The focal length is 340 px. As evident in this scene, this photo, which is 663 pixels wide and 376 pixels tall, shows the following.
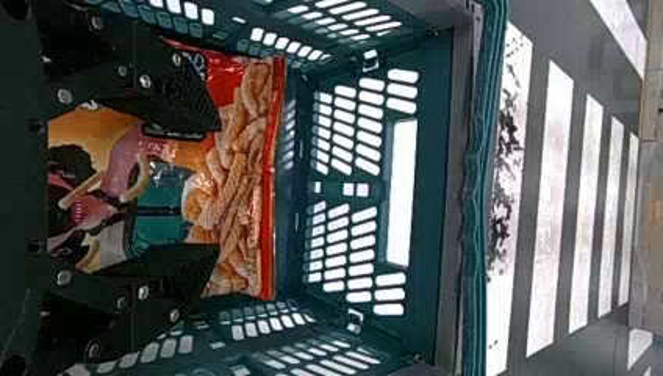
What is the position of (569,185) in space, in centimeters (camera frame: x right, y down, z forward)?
(208.3, -0.6, 294.1)

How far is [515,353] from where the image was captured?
2.38 m

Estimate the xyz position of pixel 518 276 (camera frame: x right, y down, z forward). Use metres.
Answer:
(1.300, 0.628, 2.348)

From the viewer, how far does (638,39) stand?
433.9 cm

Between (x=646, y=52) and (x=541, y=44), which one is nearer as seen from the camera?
(x=541, y=44)

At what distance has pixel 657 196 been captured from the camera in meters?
5.14

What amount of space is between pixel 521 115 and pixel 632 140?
336.0 cm

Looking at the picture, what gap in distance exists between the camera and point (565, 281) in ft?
9.73

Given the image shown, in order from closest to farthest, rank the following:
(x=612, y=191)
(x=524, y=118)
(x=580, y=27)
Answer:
1. (x=524, y=118)
2. (x=580, y=27)
3. (x=612, y=191)

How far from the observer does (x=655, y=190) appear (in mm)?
5101

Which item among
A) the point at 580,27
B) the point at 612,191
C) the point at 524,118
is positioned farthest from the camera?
the point at 612,191

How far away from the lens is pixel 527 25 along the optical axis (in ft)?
7.50

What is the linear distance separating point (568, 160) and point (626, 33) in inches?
92.95

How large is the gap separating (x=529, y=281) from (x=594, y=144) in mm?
1857

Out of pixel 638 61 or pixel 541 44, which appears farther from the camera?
pixel 638 61

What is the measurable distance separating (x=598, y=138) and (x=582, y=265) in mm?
1292

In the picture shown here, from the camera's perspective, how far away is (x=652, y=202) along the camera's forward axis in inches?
198.21

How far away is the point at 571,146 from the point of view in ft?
9.64

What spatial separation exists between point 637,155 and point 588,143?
7.130ft

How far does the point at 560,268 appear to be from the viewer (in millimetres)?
2876

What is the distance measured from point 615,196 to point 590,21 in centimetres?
207.9

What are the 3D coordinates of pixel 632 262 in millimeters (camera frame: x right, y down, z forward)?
(4186, 1058, 4678)

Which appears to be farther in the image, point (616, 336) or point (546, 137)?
point (616, 336)
